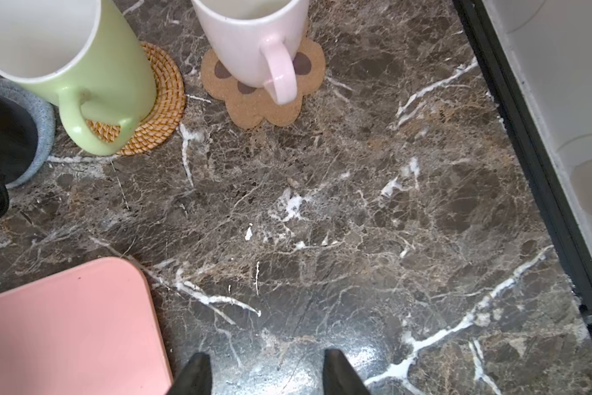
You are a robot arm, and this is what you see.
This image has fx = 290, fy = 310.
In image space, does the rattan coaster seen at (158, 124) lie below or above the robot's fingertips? above
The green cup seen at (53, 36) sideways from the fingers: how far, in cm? left: 16.4cm
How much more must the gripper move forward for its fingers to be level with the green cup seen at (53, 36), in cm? 18.4cm
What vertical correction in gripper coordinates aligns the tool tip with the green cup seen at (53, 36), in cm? up: 9.7cm
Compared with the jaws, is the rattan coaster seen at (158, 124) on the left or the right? left
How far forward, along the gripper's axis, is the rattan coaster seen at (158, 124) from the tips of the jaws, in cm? 21.2cm
